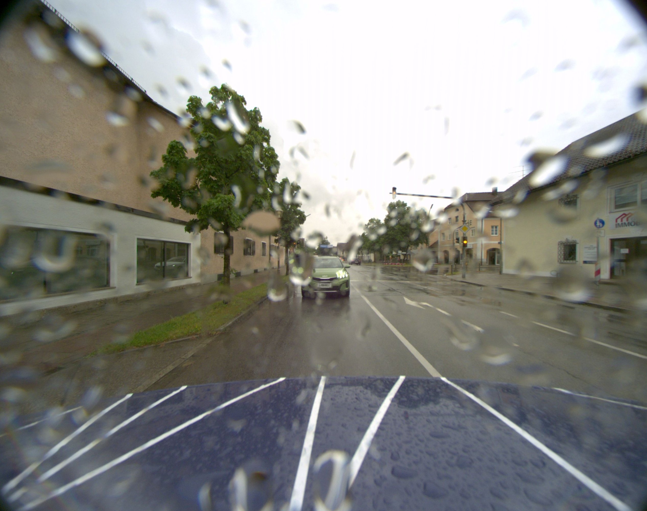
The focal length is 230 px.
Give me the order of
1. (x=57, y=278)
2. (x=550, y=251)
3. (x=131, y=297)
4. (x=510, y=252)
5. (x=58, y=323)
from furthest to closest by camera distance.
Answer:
(x=510, y=252), (x=550, y=251), (x=57, y=278), (x=131, y=297), (x=58, y=323)

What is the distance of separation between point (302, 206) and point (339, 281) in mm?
9820

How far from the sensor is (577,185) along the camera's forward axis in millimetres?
13883

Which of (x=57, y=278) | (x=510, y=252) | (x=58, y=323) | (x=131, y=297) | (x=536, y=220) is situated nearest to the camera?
(x=58, y=323)

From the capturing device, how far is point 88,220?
6.28 m

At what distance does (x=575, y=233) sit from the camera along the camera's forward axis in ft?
45.8

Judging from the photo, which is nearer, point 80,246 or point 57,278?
point 57,278

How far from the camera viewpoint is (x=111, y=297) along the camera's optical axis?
6.89 metres

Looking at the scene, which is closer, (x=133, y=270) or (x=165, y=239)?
(x=133, y=270)

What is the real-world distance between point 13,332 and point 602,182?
925 inches

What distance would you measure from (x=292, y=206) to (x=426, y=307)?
38.5 ft

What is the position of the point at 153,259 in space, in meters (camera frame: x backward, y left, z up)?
(-11.15, 8.10, -0.18)

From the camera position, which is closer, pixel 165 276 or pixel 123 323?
pixel 123 323

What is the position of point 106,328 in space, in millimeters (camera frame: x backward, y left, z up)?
(-5259, 4920, -1651)

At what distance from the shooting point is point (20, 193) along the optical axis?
16.2 feet

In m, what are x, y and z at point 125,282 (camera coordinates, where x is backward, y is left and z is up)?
(-7.39, 6.27, -0.87)

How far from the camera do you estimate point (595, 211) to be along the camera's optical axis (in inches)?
508

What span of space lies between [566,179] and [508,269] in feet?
26.2

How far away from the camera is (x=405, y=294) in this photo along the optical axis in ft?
32.5

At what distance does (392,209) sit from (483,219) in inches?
629

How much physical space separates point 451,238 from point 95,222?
50945 millimetres

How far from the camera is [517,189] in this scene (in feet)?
62.6

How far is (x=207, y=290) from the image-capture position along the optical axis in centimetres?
1063
